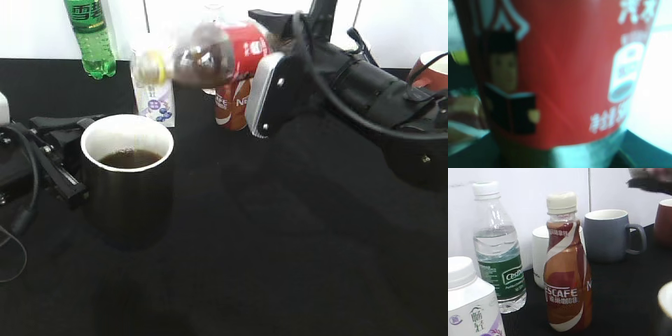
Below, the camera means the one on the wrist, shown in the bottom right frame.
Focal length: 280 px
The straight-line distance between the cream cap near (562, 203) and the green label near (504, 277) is 134 mm.
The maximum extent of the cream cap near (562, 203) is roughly 31 mm.
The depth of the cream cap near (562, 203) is 288 mm.
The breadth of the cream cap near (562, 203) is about 20 mm.
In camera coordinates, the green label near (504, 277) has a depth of 374 mm.
